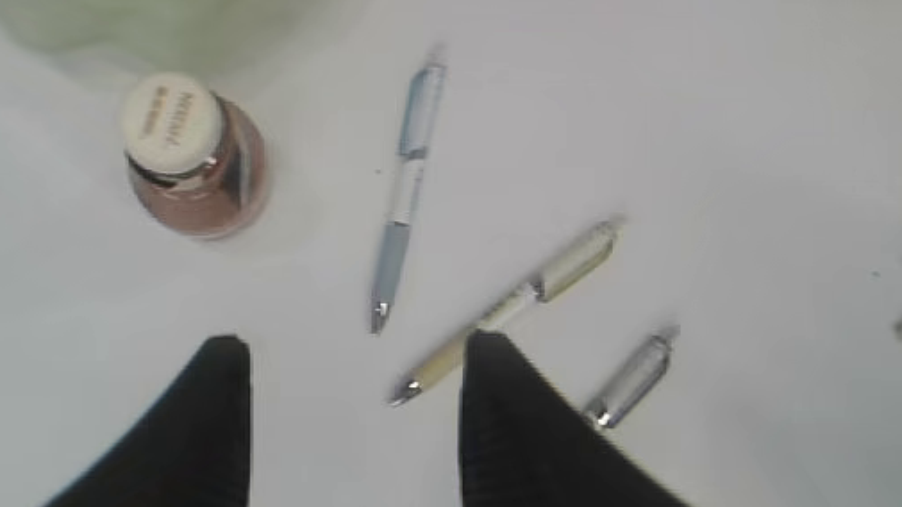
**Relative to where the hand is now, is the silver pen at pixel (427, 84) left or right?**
right

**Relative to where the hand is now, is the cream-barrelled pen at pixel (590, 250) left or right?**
right

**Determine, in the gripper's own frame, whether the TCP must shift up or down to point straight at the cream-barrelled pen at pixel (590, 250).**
down

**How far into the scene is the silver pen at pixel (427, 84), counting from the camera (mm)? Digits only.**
440

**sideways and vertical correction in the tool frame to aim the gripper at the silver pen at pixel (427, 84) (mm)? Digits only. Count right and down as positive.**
40, 46

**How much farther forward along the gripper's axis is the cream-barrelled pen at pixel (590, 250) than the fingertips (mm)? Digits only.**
289

